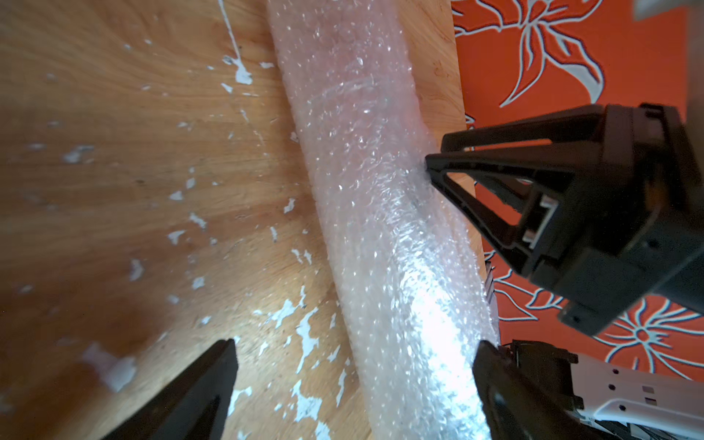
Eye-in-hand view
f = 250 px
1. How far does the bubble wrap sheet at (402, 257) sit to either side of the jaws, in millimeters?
Right 28 millimeters.
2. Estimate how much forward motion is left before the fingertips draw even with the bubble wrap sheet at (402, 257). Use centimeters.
Approx. 6.1 centimeters.
